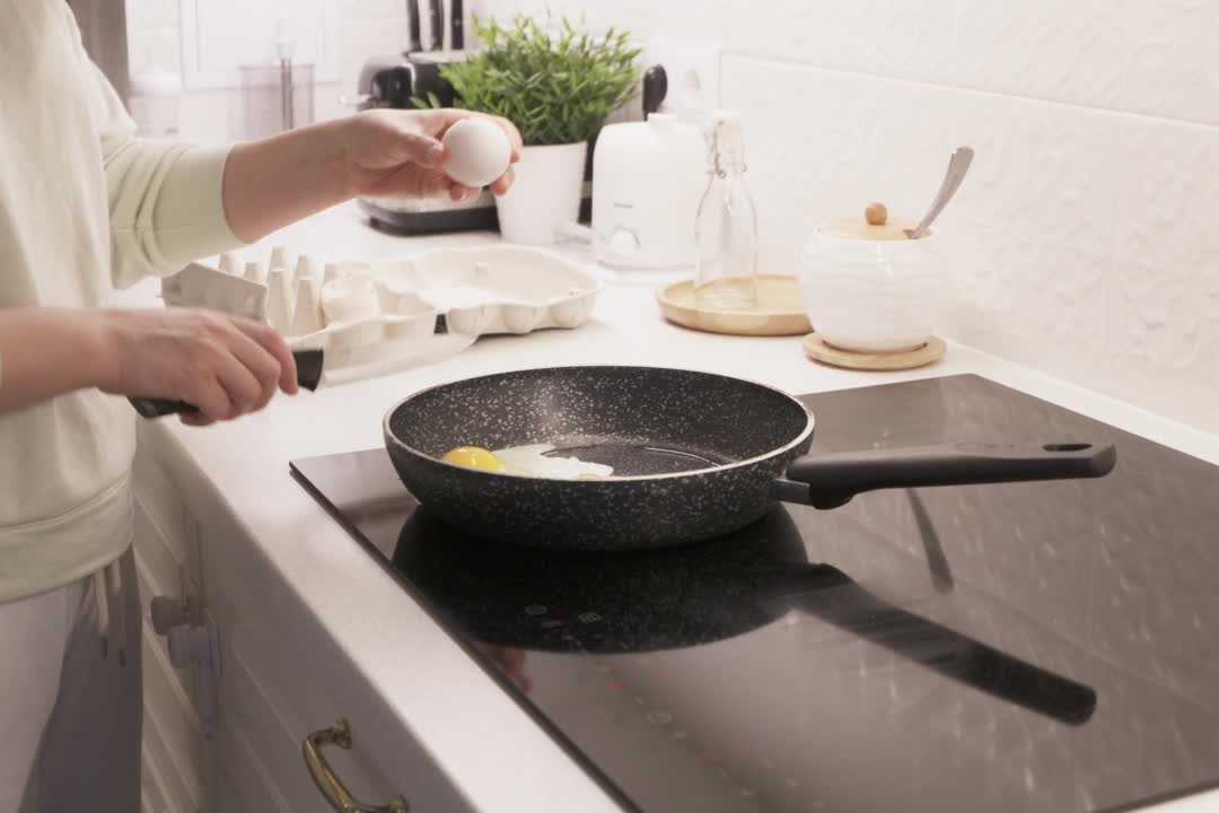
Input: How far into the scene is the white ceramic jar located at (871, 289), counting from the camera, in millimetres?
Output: around 1643 mm
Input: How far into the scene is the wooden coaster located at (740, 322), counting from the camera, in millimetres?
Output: around 1777 mm
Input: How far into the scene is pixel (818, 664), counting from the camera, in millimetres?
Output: around 1178 mm
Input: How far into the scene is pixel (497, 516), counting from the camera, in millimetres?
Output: around 1292 mm
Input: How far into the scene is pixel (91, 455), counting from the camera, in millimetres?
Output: around 1429 mm
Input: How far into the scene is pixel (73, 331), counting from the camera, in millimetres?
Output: around 1301 mm
